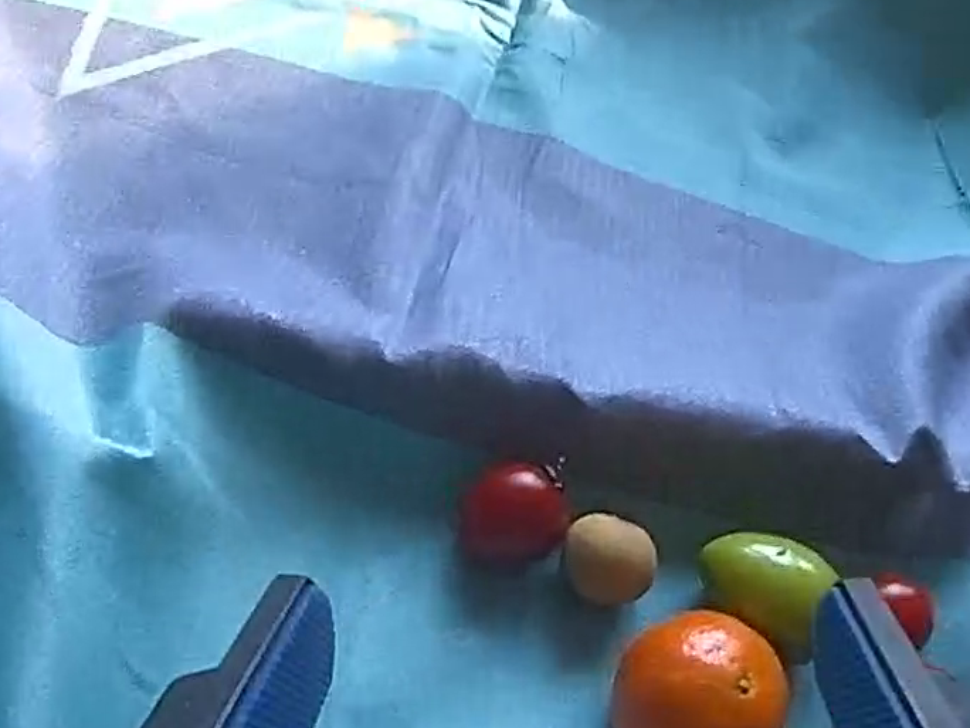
From the camera's perspective, is 'to the left of the pale round fruit seen at 609,554' a wrong description of where the green fruit seen at 766,579 is?
Answer: yes
In a frame centered on the green fruit seen at 766,579 with image x pointing right, is the x coordinate of the pale round fruit seen at 609,554 positive or negative?
Answer: negative
